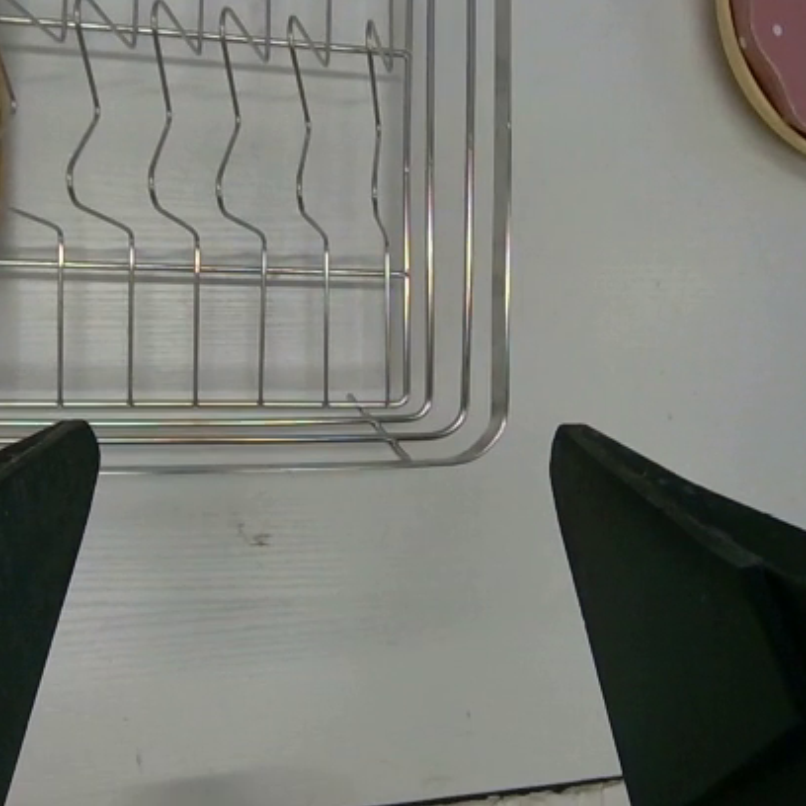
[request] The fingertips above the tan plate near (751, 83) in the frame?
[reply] No.
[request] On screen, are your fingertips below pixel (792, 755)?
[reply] No.
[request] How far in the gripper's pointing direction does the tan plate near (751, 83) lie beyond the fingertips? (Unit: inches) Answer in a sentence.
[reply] The tan plate near (751, 83) is 11.4 inches ahead.
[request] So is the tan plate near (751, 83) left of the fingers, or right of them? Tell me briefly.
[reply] Right, that's it.
